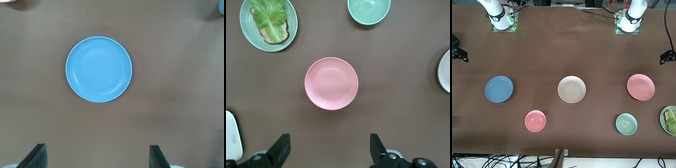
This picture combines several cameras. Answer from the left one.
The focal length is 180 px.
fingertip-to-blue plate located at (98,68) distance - 394 mm
